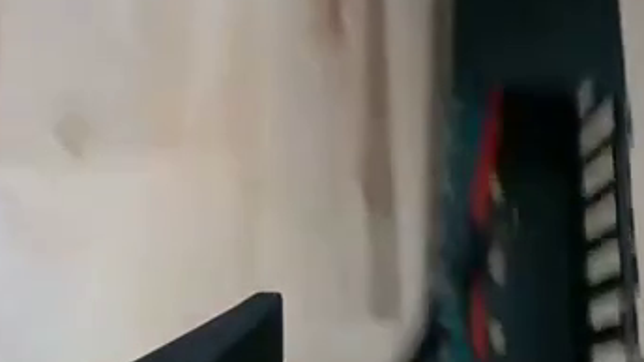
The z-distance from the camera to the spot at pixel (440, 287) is 18.3 cm.
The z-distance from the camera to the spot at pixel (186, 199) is 19.7 cm.
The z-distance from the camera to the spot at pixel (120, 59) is 21.5 cm.
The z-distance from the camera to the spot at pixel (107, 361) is 17.9 cm.
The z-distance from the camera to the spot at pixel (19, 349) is 18.0 cm.
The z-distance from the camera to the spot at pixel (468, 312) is 17.8 cm.
